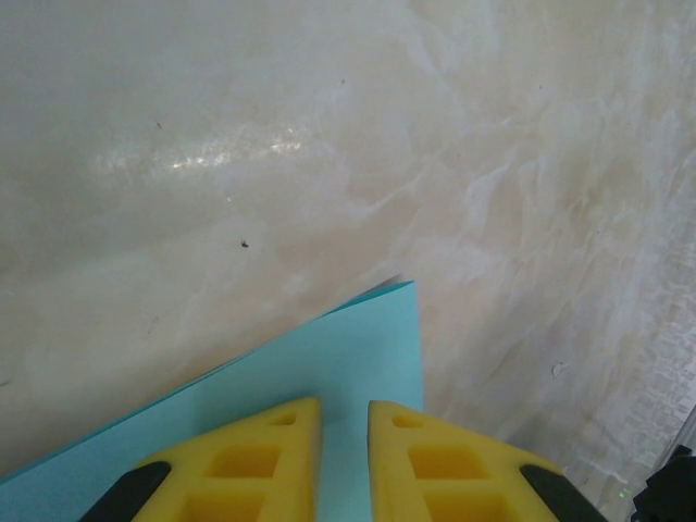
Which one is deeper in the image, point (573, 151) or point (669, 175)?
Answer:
point (669, 175)
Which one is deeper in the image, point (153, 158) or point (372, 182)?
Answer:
point (372, 182)
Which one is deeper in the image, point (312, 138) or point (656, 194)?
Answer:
point (656, 194)
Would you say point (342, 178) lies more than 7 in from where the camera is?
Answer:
no
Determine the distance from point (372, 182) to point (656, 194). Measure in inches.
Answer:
7.8
